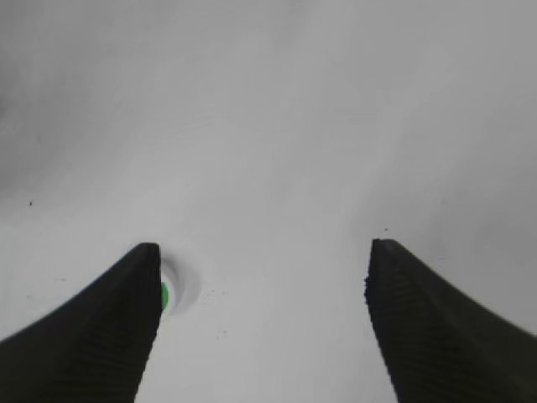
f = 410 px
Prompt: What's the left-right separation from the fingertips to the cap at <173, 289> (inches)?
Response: 1.9 in left

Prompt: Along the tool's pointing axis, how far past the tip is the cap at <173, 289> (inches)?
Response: 2.9 in

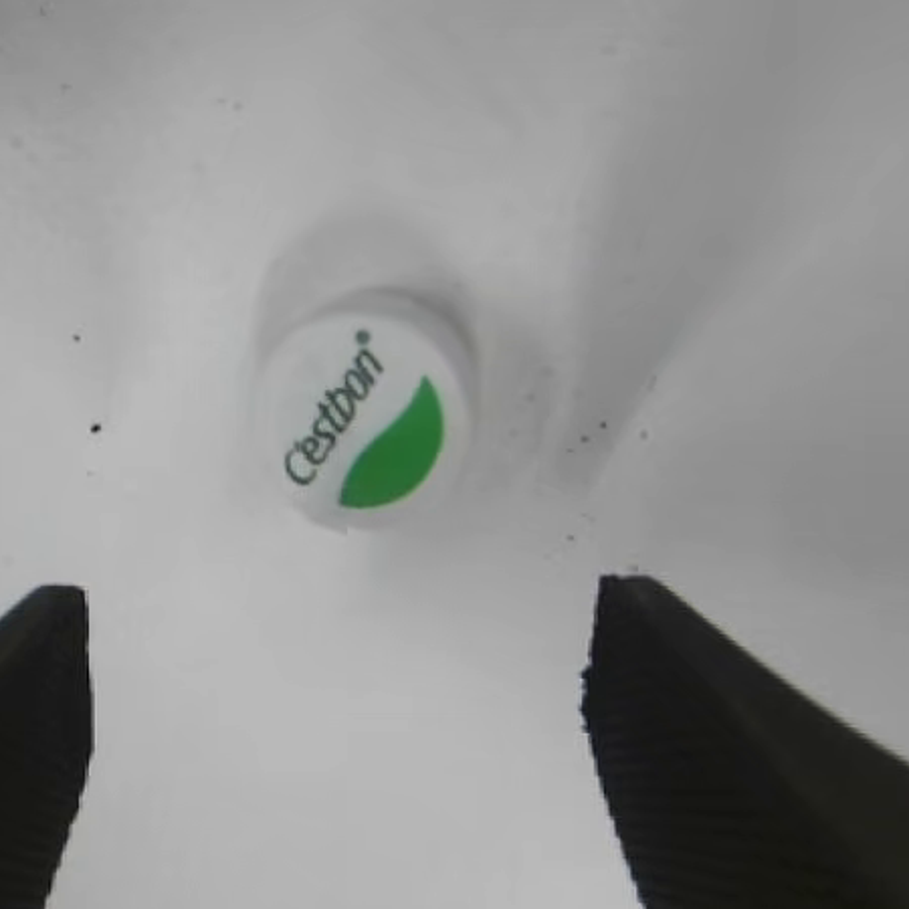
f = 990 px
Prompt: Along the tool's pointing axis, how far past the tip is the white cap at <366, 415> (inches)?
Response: 0.8 in

